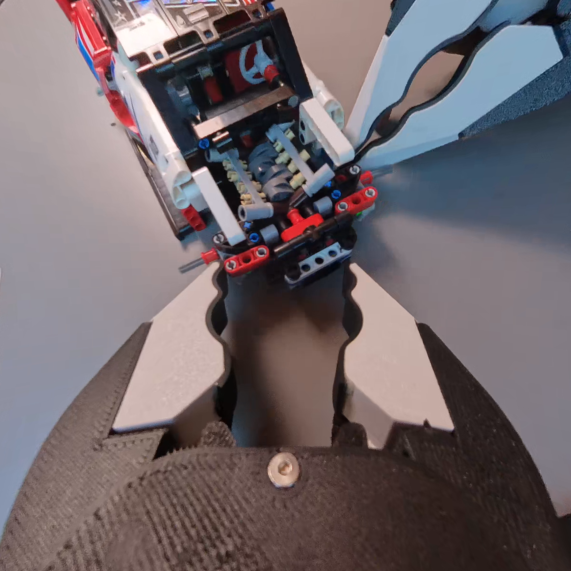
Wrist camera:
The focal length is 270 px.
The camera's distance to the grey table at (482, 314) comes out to 0.14 metres.
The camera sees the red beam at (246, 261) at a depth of 0.13 metres.
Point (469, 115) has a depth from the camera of 0.13 metres.
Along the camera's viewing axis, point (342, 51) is 0.21 metres out.
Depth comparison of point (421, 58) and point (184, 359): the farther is point (421, 58).
